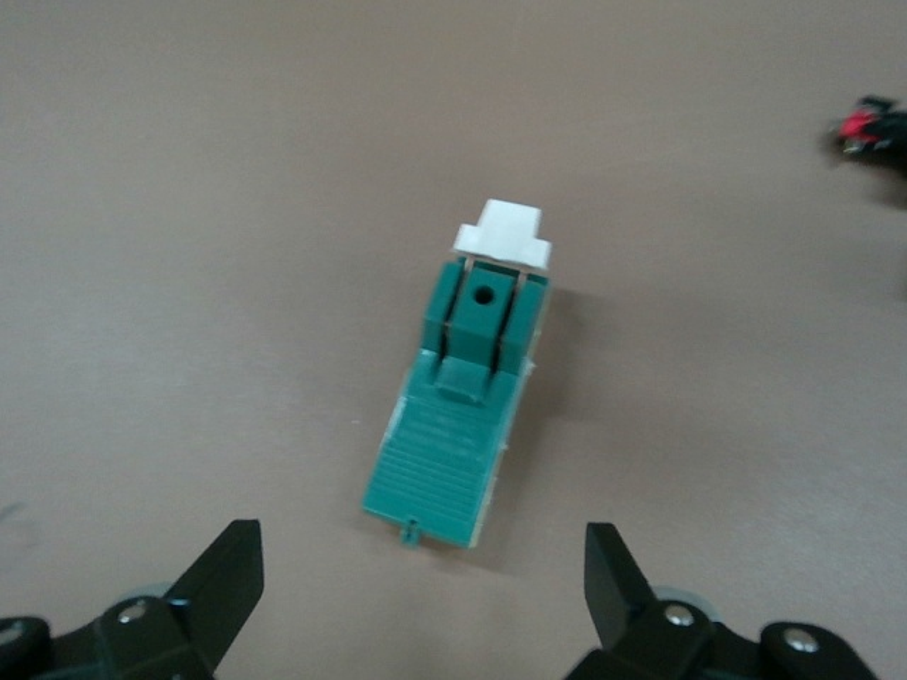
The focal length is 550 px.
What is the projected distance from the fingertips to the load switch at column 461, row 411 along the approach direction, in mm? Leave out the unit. 52
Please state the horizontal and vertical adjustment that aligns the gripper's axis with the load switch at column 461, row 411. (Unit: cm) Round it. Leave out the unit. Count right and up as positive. (1, 3)
